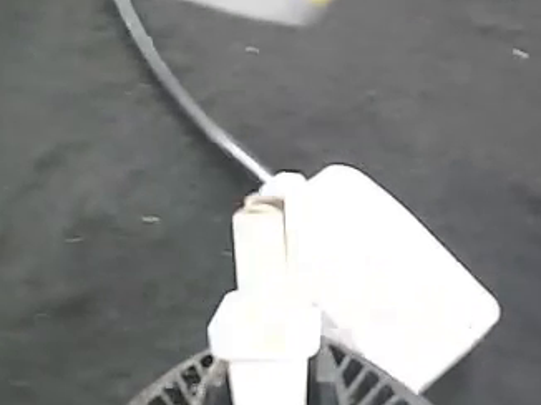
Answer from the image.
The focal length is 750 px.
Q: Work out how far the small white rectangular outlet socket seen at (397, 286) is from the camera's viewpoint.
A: Approx. 154 millimeters
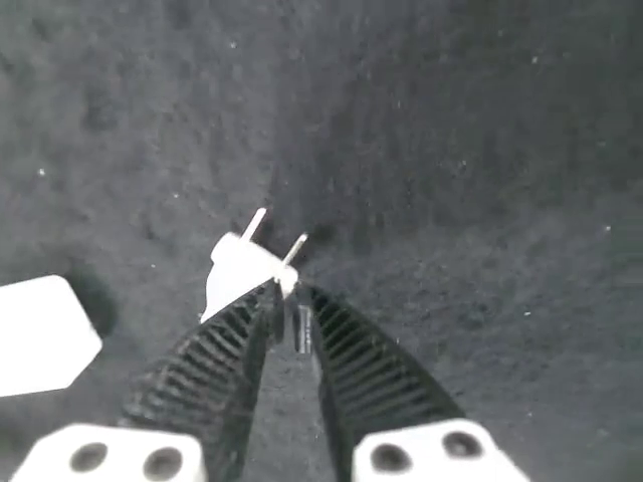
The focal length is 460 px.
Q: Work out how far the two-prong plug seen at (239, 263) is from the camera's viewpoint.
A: Approx. 130 millimeters
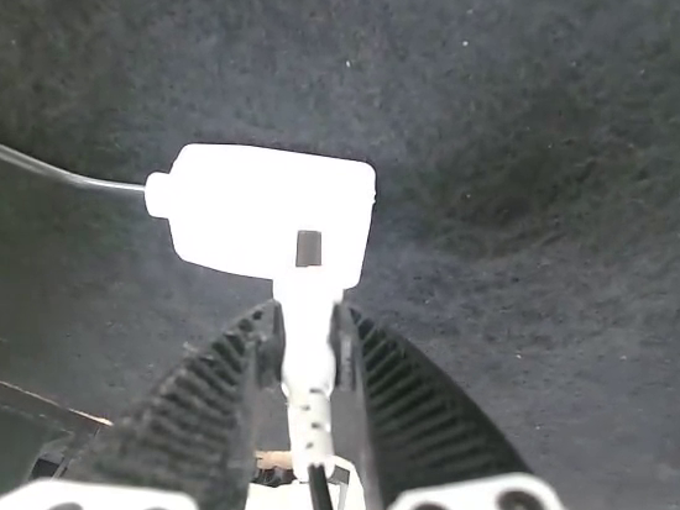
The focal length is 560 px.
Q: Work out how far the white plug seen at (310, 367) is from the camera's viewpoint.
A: Approx. 124 millimeters
